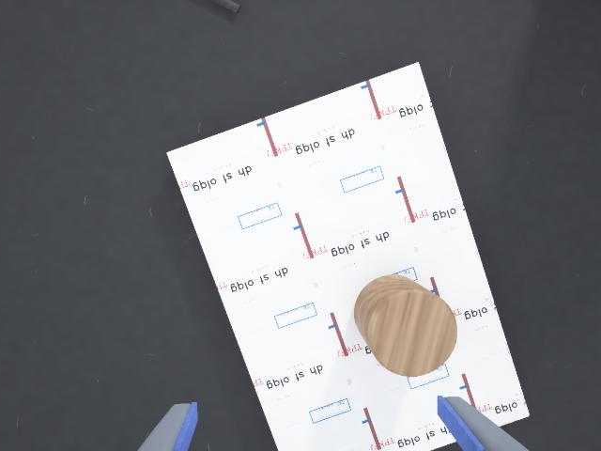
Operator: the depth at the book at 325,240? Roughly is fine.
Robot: 226 mm
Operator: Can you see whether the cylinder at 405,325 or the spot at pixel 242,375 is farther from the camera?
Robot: The spot at pixel 242,375
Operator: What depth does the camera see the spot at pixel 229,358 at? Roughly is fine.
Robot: 245 mm
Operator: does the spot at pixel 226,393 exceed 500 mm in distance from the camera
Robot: No
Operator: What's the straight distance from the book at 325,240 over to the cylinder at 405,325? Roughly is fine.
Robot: 63 mm
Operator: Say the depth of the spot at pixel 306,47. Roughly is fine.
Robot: 233 mm
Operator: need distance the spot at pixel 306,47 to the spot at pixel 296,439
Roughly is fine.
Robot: 231 mm
